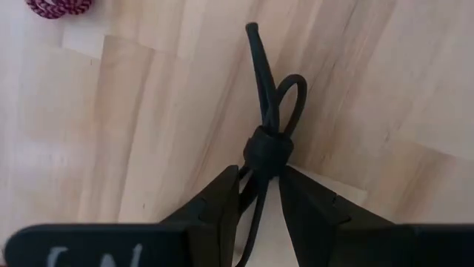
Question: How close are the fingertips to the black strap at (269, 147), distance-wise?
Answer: approx 2.2 centimeters

